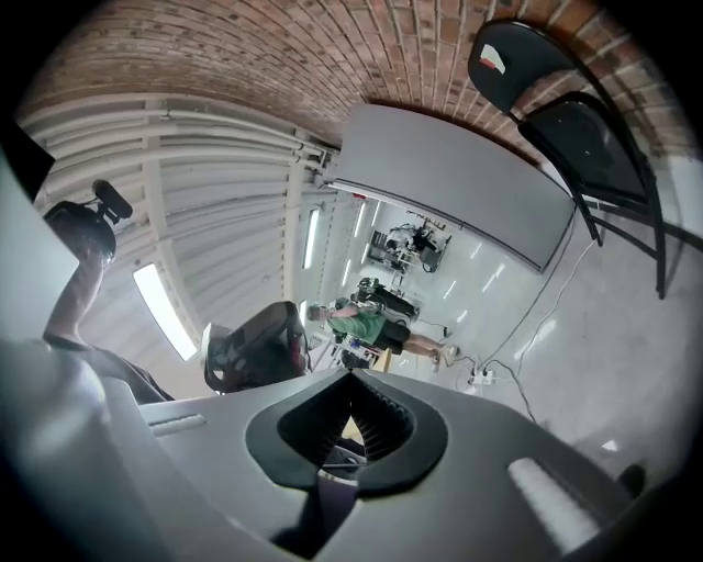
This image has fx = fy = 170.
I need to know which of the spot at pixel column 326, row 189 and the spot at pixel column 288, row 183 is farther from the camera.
The spot at pixel column 326, row 189.

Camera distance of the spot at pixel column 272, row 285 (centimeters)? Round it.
296 cm.

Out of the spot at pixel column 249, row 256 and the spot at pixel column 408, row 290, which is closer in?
The spot at pixel column 249, row 256.

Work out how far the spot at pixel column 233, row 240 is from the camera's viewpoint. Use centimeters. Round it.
178 cm.

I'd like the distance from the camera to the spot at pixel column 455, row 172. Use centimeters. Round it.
69 cm.

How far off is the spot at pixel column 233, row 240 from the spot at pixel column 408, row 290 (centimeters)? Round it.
390 cm.

